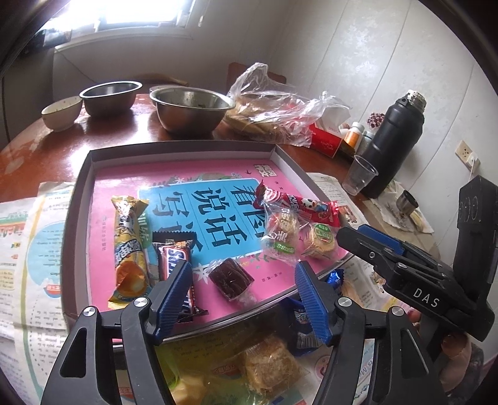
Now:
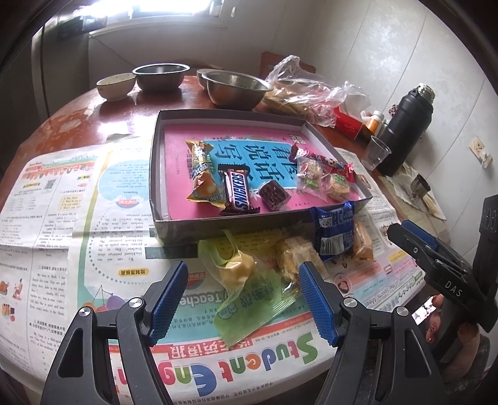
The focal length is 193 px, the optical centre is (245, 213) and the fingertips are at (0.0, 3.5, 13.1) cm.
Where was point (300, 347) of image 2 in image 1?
out of view
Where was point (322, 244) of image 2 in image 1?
[299, 339]
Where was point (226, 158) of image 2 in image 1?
[167, 216]
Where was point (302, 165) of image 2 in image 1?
[271, 219]
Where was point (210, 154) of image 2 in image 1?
[146, 212]
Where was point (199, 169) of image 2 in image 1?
[120, 253]
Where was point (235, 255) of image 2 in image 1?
[178, 382]
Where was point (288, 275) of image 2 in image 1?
[254, 389]
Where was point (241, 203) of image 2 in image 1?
[181, 305]
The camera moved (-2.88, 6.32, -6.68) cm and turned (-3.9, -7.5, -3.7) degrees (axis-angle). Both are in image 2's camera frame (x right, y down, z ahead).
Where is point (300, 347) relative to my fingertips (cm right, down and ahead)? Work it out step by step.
Match in image 1: out of view, so can't triangulate
Depth by eye ≈ 14.3 cm
Right of the camera ≈ 5.2 cm
Down from the camera ≈ 12.5 cm
Offset = (right, down, depth) - fingertips = (5.2, 12.5, 14.3) - (0.0, 3.5, 13.1) = (5.2, 9.0, 1.2) cm
Is that point where the fingertips would close? no
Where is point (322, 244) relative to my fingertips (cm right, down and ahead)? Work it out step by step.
Match in image 1: (299, 339)
Lens distortion: too large to triangulate
Depth by eye ≈ 19.5 cm
Right of the camera ≈ 8.3 cm
Down from the camera ≈ 3.4 cm
Offset = (right, down, depth) - fingertips = (8.3, 3.4, 19.5) - (0.0, 3.5, 13.1) = (8.3, -0.1, 6.4) cm
Is that point where the fingertips would close? no
